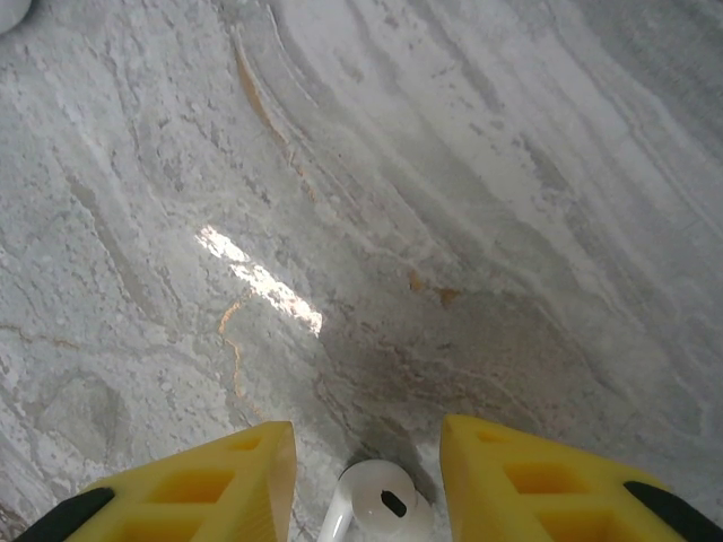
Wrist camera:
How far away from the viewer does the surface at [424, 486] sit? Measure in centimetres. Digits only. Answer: 10.6
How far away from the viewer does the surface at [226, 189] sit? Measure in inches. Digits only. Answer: 4.2
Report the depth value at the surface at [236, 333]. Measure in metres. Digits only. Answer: 0.112
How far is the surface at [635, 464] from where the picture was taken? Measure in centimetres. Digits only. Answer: 9.2
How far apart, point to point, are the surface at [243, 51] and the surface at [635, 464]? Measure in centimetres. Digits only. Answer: 12.4
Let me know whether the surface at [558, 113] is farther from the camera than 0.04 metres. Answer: yes
